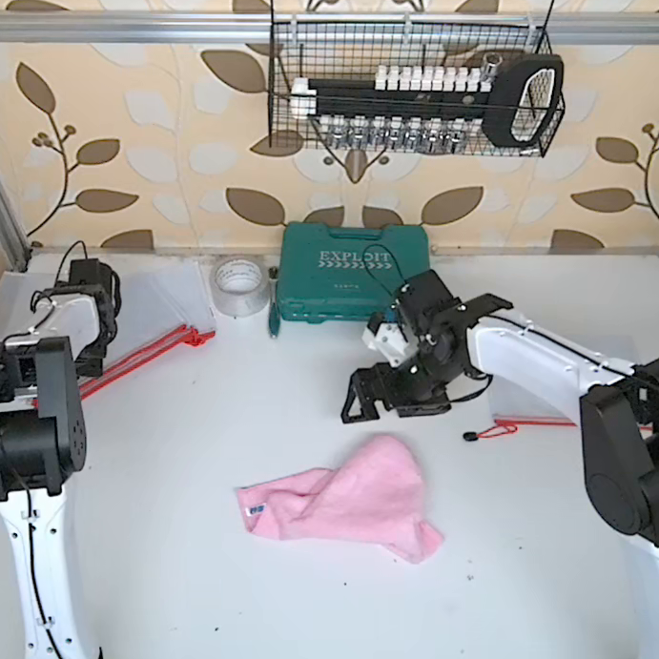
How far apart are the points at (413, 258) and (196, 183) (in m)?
0.382
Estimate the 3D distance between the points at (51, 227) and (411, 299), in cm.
70.7
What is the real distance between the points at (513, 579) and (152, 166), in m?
0.804
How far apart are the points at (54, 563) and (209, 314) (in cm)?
55.2
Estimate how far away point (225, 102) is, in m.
1.032
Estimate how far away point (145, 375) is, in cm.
106.2
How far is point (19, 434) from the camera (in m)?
0.622
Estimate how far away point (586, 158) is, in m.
1.114
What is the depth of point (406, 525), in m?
0.849
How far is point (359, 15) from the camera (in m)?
0.925
